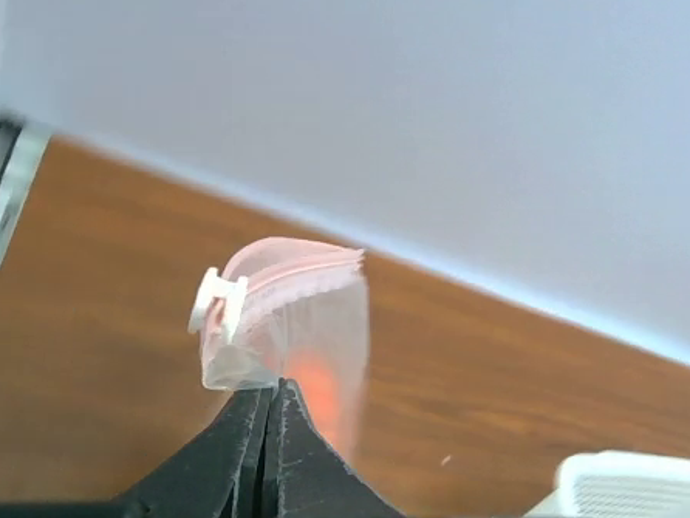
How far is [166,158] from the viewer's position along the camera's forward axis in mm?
529

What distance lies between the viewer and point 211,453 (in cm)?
9.1

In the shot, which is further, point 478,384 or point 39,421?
point 478,384

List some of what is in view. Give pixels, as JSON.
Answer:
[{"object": "white slider", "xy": [208, 299]}]

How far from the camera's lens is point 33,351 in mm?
388

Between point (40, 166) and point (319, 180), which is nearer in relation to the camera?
point (40, 166)

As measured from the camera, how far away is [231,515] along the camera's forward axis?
0.233 feet

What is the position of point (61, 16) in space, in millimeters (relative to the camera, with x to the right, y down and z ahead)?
(-200, -171, 418)

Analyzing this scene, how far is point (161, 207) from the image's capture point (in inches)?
19.93

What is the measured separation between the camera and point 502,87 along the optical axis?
48.2cm

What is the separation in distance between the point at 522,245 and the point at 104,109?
430mm

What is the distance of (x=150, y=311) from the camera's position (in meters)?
0.451

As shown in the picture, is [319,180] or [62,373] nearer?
[62,373]

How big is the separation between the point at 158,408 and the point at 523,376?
0.391m

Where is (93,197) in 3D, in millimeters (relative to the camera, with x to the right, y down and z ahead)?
(-203, -50, 476)

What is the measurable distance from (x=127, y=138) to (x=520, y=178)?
352 millimetres

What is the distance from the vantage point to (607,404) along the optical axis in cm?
69.1

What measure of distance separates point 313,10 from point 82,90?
0.195 meters
